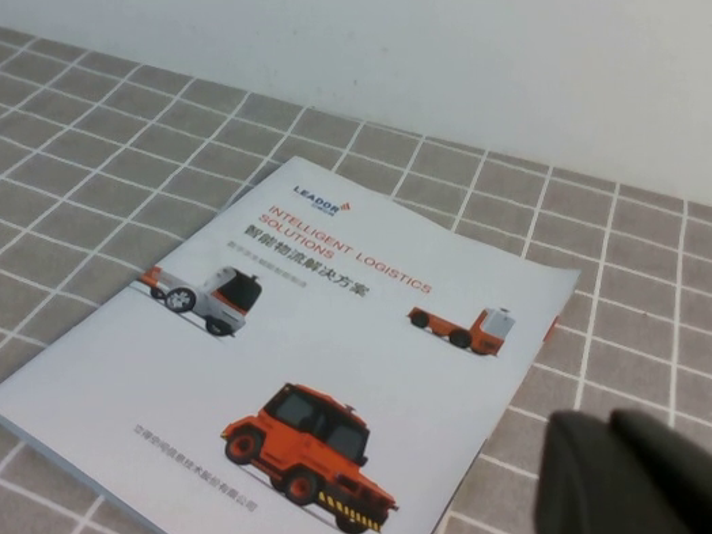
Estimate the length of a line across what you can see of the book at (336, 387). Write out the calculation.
True span ≈ 21.9 cm
Opposite edges: (142, 273), (470, 465)
Span in the image = √((470 - 142)² + (465 - 273)²) = 380 px
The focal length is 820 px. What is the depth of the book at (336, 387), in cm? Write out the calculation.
Depth = focal length × true span / span in the image = 820 × 21.9 / 380 = 47.3 cm
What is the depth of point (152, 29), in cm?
70.4
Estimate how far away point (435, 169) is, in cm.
63.5
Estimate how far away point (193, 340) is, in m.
0.463
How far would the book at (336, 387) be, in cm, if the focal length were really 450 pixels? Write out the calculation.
Depth = focal length × true span / span in the image = 450 × 21.9 / 380 = 25.9 cm
